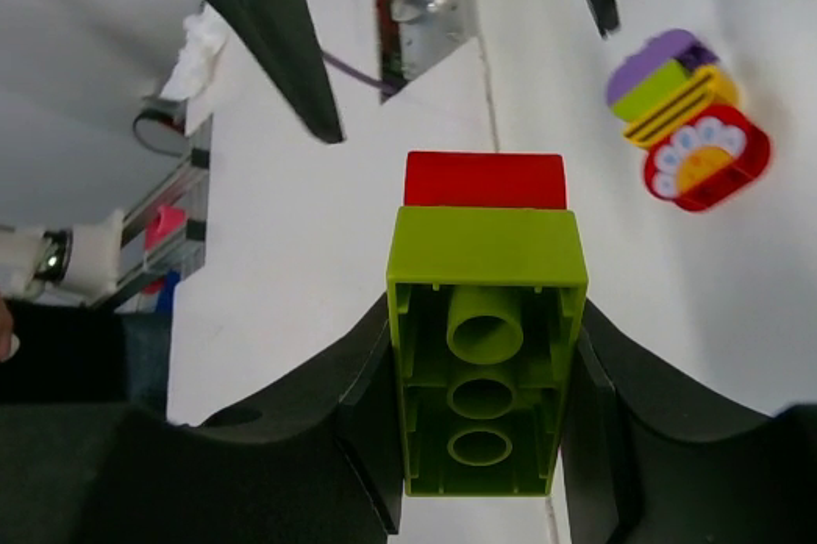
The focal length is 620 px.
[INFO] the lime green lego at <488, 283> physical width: 31 mm
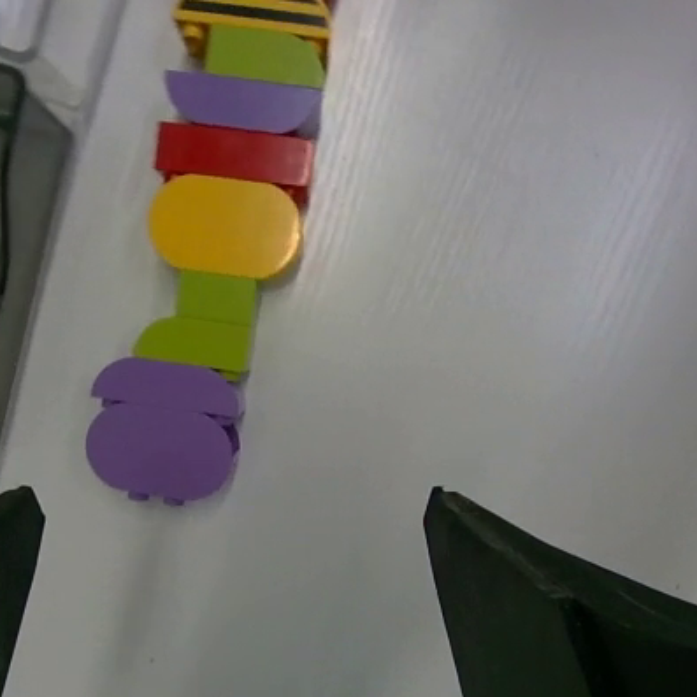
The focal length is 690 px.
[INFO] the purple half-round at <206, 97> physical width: 20 mm
